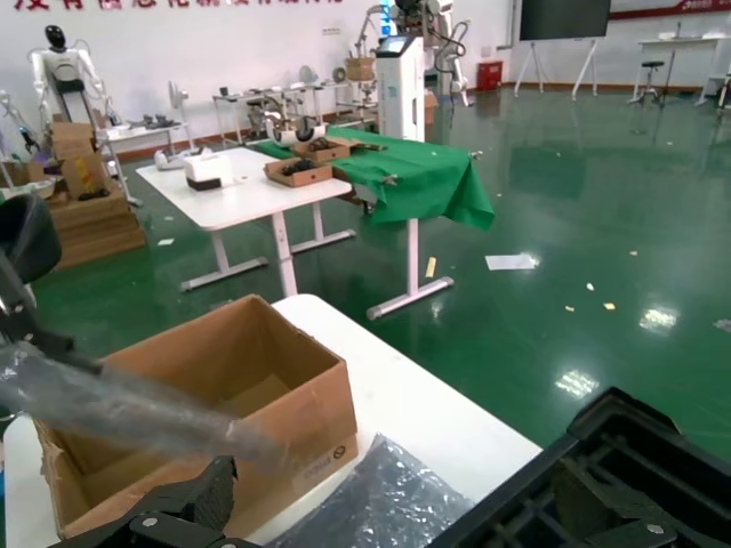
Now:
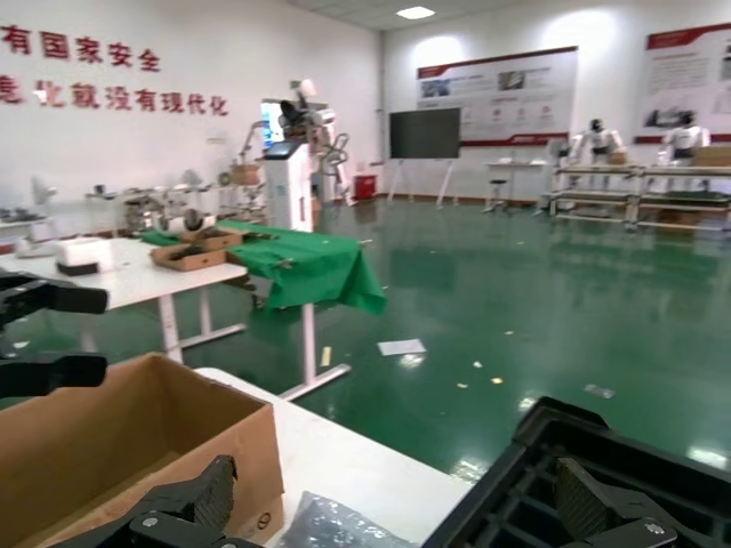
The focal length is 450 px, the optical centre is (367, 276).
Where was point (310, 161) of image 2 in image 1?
[424, 56]
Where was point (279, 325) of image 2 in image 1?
[387, 232]
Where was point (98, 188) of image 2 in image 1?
[223, 91]
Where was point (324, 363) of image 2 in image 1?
[429, 274]
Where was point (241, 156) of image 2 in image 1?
[357, 48]
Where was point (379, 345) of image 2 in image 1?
[487, 258]
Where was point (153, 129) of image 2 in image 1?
[270, 23]
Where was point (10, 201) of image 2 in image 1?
[153, 106]
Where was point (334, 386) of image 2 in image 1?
[436, 298]
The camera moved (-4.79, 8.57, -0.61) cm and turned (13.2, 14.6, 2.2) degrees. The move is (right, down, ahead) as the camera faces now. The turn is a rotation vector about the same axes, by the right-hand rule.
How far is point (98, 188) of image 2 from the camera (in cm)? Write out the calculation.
Same point in image 1: (223, 91)
Lens distortion: small
Without the rotation = (223, 91) rotated by (-13.2, -14.6, -2.2) degrees = (91, 197)
Parallax in y = 197 − 188 = 9 px, too small to triangulate
Depth ≈ 514.3 cm
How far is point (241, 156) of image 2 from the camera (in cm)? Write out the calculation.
Same point in image 1: (357, 48)
Lens distortion: small
Without the rotation = (357, 48) rotated by (-13.2, -14.6, -2.2) degrees = (238, 163)
Parallax in y = 163 − 156 = 7 px, too small to triangulate
Depth ≈ 732.4 cm
